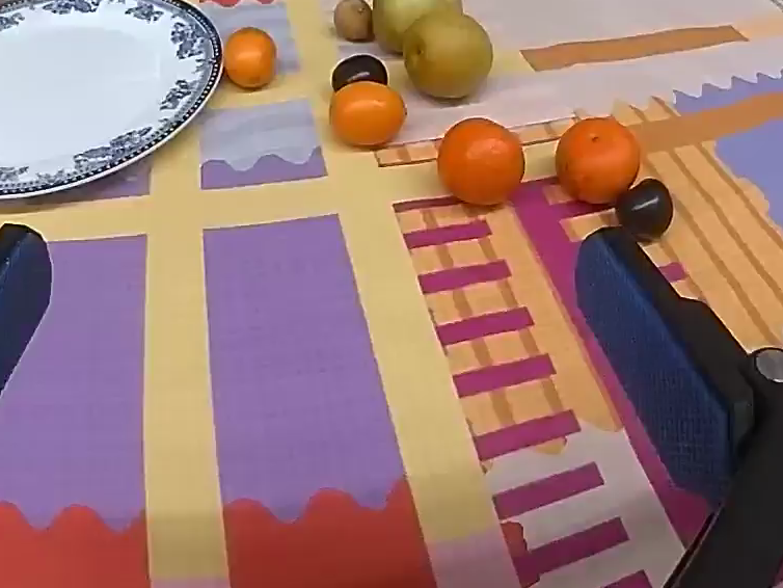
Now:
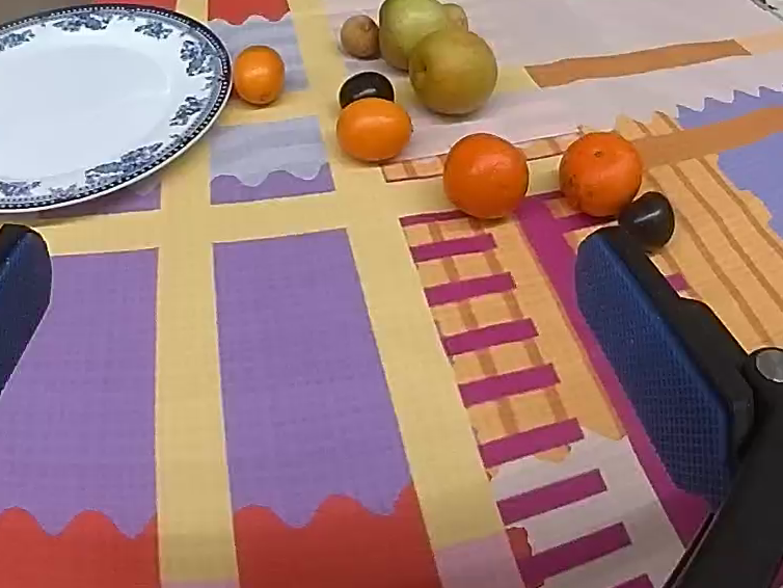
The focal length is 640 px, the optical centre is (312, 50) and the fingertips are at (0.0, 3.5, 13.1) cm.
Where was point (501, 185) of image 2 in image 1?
[496, 170]
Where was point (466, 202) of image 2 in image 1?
[461, 187]
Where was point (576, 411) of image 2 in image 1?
[572, 403]
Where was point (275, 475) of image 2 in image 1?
[266, 468]
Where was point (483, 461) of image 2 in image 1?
[478, 454]
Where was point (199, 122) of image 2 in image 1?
[190, 105]
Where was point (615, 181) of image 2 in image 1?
[612, 167]
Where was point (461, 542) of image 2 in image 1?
[455, 537]
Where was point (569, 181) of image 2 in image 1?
[565, 167]
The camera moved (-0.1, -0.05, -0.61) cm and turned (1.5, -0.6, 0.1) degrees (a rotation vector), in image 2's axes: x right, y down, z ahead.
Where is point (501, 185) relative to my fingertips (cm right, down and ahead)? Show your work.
Same point in image 1: (496, 170)
Lens distortion: small
With the camera's turn undone = (496, 170) rotated by (-1.5, 0.6, -0.1) degrees = (504, 188)
Shift in x = 504 - 501 = 3 px, too small to triangulate
Depth ~ 26.5 cm
Right of the camera ~ 8.2 cm
Down from the camera ~ 5.9 cm
From the fingertips = (right, down, depth) - fingertips = (8.2, 5.9, 26.5) - (0.0, 3.5, 13.1) = (8.2, 2.4, 13.4) cm
If I closed now, would that point be between the fingertips? no
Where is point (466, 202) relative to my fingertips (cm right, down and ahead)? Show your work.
Same point in image 1: (461, 187)
Lens distortion: small
With the camera's turn undone = (461, 187) rotated by (-1.5, 0.6, -0.1) degrees = (469, 205)
Shift in x = 469 - 466 = 3 px, too small to triangulate
Depth ~ 27.2 cm
Right of the camera ~ 6.8 cm
Down from the camera ~ 6.7 cm
From the fingertips = (right, down, depth) - fingertips = (6.8, 6.7, 27.2) - (0.0, 3.5, 13.1) = (6.8, 3.2, 14.1) cm
If I closed now, would that point be between the fingertips? no
